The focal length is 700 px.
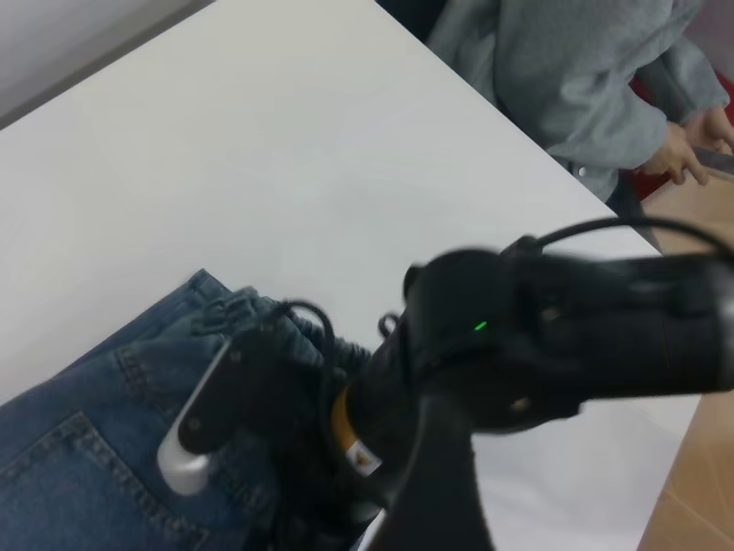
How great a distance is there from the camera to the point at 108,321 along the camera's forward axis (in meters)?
0.522

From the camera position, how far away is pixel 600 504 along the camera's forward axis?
595 millimetres

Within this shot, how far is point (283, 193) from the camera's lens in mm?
644

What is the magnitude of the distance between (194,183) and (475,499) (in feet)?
1.844

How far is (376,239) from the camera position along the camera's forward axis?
655mm

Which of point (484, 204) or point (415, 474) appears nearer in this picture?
point (415, 474)

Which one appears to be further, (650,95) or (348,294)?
(650,95)

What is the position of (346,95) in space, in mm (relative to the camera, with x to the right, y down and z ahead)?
(-29, -197, 739)

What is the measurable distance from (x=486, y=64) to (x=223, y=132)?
51.4 centimetres

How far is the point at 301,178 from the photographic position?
25.98 inches

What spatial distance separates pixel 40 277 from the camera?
0.522 metres

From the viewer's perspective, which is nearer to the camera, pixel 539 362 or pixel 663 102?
pixel 539 362

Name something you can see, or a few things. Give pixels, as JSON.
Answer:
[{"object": "pants", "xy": [69, 460]}, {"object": "waistband", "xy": [235, 311]}]

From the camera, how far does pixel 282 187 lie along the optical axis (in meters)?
0.646

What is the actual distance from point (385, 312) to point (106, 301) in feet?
0.746

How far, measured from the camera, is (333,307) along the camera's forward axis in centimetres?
59.9

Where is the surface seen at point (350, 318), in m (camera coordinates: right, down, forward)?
(-0.021, 0.030, 0.599)

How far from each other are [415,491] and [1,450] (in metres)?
0.368
